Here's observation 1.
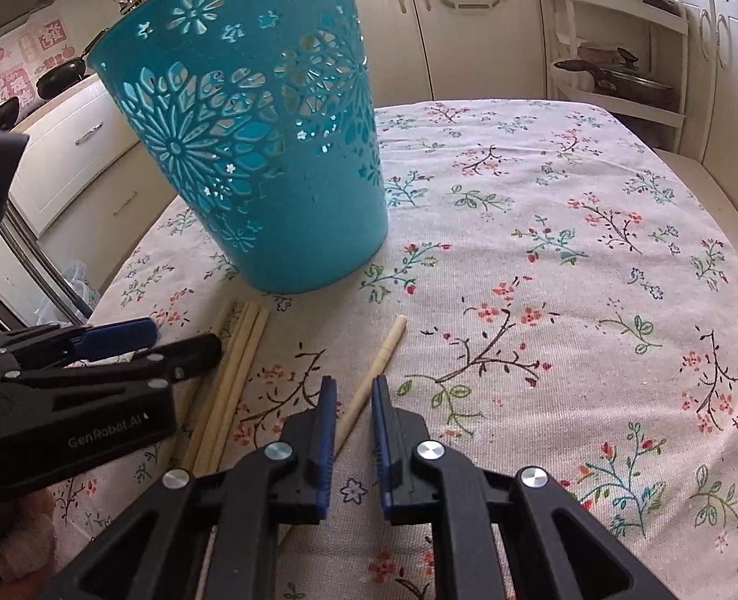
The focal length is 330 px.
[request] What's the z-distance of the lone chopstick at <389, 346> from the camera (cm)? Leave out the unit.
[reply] 14.0
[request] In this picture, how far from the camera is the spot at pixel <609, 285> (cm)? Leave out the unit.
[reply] 13.4
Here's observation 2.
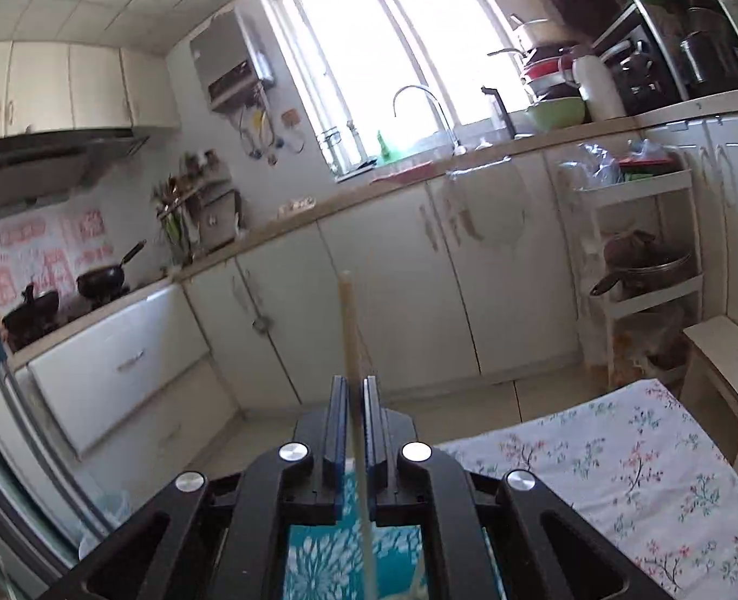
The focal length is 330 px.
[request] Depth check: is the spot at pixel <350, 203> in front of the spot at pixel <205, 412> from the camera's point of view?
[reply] Yes
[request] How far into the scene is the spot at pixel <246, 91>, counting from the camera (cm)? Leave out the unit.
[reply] 132.8
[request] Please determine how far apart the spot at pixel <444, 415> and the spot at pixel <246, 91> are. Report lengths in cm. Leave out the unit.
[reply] 167.7
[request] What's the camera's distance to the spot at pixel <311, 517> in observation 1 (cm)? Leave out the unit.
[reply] 6.4
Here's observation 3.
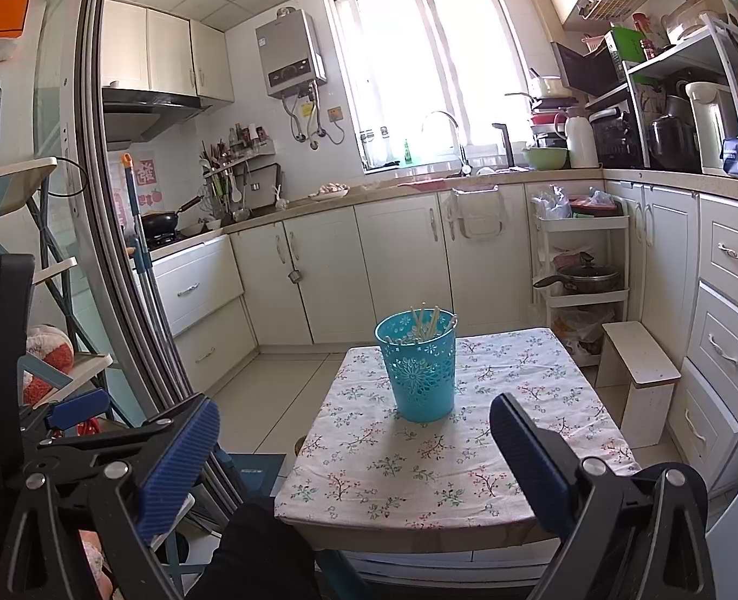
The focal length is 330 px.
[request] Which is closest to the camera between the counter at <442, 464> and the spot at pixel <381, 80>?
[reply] counter at <442, 464>
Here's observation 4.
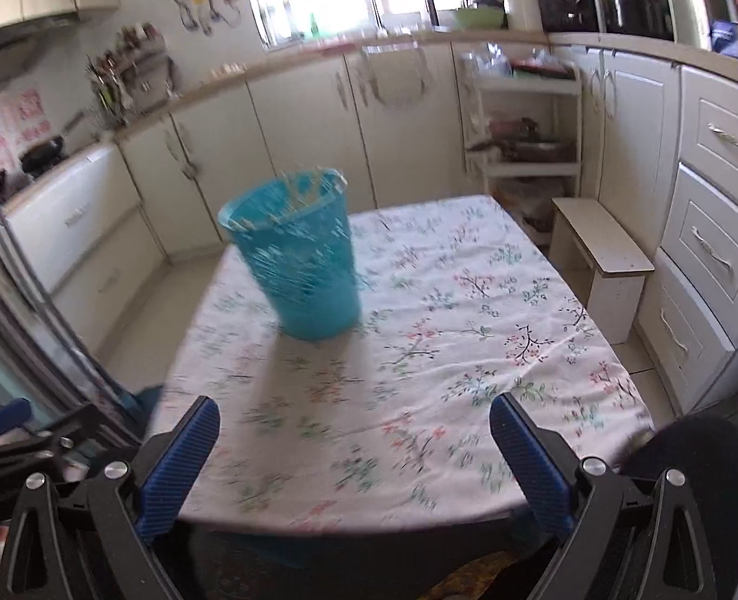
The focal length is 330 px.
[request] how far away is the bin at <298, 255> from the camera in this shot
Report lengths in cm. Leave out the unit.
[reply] 29.3
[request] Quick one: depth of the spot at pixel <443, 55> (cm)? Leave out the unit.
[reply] 88.1
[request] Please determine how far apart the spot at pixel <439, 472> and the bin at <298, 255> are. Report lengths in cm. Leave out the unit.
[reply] 21.9
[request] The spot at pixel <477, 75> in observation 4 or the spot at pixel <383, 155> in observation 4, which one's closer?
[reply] spot at pixel <477, 75> in observation 4
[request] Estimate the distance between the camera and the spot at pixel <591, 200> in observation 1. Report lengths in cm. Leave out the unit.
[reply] 17.7
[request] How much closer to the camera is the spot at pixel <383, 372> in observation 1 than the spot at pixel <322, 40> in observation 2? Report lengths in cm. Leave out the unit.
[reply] 119.2
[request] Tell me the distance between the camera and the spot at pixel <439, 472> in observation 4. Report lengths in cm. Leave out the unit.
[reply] 22.7
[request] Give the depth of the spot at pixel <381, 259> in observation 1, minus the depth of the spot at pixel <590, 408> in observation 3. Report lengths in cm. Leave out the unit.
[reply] -24.9
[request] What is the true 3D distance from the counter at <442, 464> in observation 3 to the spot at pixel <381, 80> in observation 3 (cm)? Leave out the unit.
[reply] 199.4
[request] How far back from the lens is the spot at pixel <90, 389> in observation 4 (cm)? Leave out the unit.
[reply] 57.4
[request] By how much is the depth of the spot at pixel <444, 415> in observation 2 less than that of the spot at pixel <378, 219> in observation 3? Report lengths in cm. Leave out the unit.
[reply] 35.2
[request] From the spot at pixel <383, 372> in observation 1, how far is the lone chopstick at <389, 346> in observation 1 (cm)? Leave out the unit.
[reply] 1.2
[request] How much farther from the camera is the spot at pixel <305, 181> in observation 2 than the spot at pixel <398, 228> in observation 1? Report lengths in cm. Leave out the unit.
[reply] 135.9
